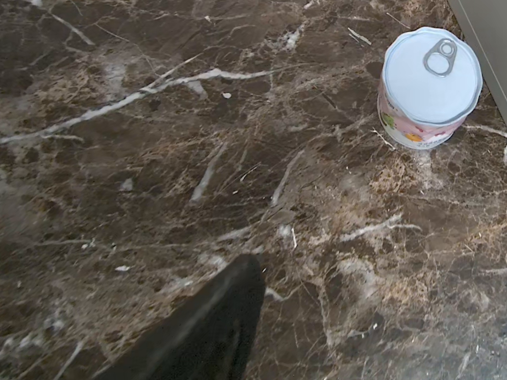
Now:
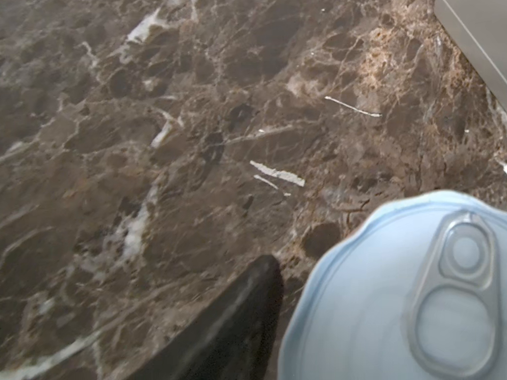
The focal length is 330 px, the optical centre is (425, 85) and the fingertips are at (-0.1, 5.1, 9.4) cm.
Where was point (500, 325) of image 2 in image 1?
[452, 64]
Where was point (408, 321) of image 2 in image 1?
[424, 59]
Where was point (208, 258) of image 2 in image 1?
[323, 58]
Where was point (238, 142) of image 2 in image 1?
[343, 18]
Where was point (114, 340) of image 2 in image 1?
[279, 76]
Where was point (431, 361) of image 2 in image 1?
[429, 69]
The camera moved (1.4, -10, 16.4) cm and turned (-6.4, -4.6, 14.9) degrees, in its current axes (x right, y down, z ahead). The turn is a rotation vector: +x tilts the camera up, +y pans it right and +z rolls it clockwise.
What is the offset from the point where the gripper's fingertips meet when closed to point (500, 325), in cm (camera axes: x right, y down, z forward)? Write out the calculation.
In image 1: (452, 64)
Lens distortion: small
Corrected for the turn = (452, 64) rotated by (6.4, 4.6, -14.9) degrees = (468, 17)
Disparity in y = 17 - 325 = -308 px
Pixels from centre = 17 - 85 = -68 px
Depth = (focal length × move down - pixels from centre × move ahead) / disparity = (330 × (-10) - (-68) × 16.4) / (-308) = (-3300 - (-1115.2)) / (-308) = -2184.8 / (-308) = 7.1 cm
Right of the camera ≈ 1.6 cm
Down from the camera ≈ 4.8 cm
From the fingertips = (right, down, depth) - fingertips = (1.6, 4.8, 7.1) - (-0.1, 5.1, 9.4) = (1.7, -0.3, -2.3) cm
Between the fingers? maybe
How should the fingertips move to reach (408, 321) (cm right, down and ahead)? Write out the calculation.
In image 1: (424, 59)
Lens distortion: small
Corrected for the turn = (424, 59) rotated by (6.4, 4.6, -14.9) degrees = (439, 19)
Disparity in y = 19 - 321 = -302 px
Pixels from centre = 19 - 85 = -66 px
Depth = (focal length × move down - pixels from centre × move ahead) / disparity = (330 × (-10) - (-66) × 16.4) / (-302) = (-3300 - (-1082.4)) / (-302) = -2217.6 / (-302) = 7.3 cm
Right of the camera ≈ -0.4 cm
Down from the camera ≈ 4.9 cm
From the fingertips = (right, down, depth) - fingertips = (-0.4, 4.9, 7.3) - (-0.1, 5.1, 9.4) = (-0.3, -0.2, -2.1) cm
Between the fingers? maybe
